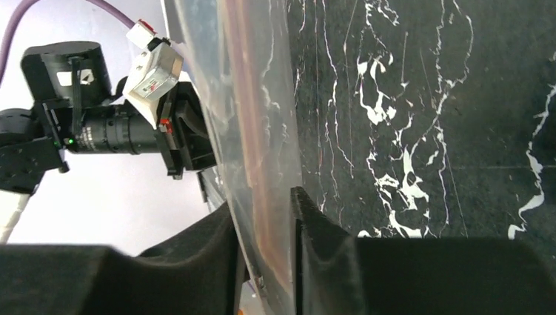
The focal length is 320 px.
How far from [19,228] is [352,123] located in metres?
0.792

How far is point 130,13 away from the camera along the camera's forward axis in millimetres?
641

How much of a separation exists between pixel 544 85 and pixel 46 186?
83.5cm

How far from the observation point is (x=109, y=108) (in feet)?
1.116

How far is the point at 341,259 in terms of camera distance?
40 millimetres

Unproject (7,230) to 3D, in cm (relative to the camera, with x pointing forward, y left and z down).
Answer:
(35.0, 29.3, 7.9)

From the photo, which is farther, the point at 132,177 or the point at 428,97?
the point at 132,177

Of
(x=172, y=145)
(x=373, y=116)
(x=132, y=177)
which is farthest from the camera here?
(x=132, y=177)

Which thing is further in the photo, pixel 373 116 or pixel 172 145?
pixel 172 145

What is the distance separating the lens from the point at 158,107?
31.1cm

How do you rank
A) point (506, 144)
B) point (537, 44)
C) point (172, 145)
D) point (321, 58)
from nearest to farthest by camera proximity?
point (537, 44) < point (506, 144) < point (321, 58) < point (172, 145)

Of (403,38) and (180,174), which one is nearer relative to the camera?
(403,38)

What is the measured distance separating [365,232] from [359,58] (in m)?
0.133

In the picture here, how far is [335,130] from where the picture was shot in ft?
0.806

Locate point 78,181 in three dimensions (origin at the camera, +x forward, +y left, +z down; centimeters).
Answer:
(71.9, 44.4, 5.3)

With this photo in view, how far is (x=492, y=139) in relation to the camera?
0.140 metres

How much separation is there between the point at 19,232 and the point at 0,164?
510mm

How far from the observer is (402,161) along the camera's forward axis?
19.3 cm

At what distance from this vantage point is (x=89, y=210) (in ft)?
2.473

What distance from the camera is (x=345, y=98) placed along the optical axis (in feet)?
0.732

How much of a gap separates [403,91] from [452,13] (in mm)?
47

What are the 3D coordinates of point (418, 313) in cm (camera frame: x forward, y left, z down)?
(2.9, -1.3, 1.4)
